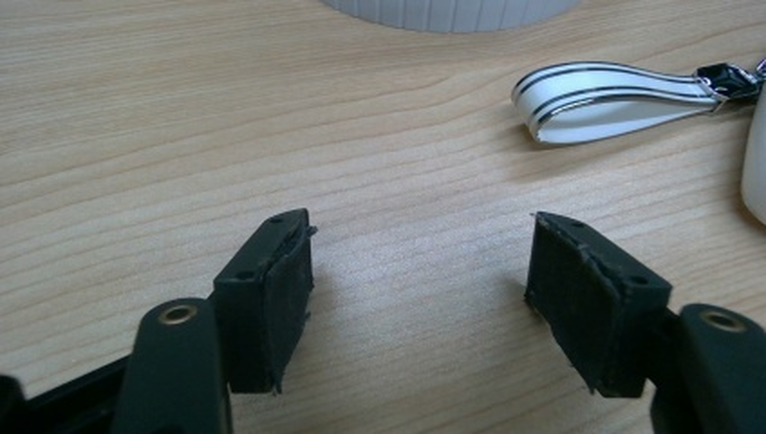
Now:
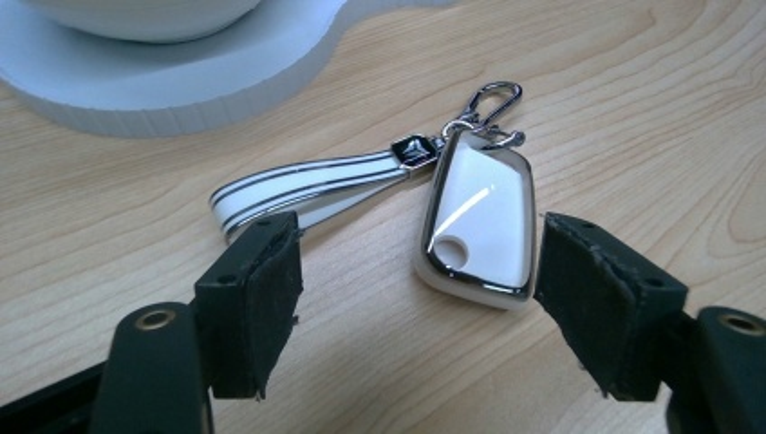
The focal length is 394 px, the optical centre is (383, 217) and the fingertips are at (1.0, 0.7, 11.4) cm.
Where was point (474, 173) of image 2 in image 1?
out of view
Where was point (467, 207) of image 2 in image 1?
out of view
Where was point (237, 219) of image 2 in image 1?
[552, 106]
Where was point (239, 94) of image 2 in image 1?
out of view
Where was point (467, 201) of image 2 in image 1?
out of view
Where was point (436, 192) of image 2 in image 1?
out of view
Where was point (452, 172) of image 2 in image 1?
out of view
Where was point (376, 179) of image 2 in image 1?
[686, 101]
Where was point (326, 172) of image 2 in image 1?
[638, 79]
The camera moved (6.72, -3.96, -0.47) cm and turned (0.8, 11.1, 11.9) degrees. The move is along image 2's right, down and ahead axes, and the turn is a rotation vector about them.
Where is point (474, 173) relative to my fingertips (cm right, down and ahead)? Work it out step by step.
Same point in image 1: out of view, so can't triangulate
Depth ≈ 15.0 cm
Right of the camera = (x - centre x) × depth / focal length = (474 - 383) × 15.0 / 394 = 3.5 cm
Down from the camera = (y - centre y) × depth / focal length = (173 - 217) × 15.0 / 394 = -1.7 cm
From the fingertips = (right, down, depth) - fingertips = (3.5, -1.7, 15.0) - (1.0, 0.7, 11.4) = (2.5, -2.4, 3.6) cm
Between the fingers? no
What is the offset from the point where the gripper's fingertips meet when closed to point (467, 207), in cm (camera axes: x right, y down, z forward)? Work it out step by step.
Same point in image 1: out of view, so can't triangulate
Depth ≈ 14.1 cm
Right of the camera = (x - centre x) × depth / focal length = (467 - 383) × 14.1 / 394 = 3.0 cm
Down from the camera = (y - centre y) × depth / focal length = (207 - 217) × 14.1 / 394 = -0.4 cm
From the fingertips = (right, down, depth) - fingertips = (3.0, -0.4, 14.1) - (1.0, 0.7, 11.4) = (2.0, -1.1, 2.7) cm
Between the fingers? no
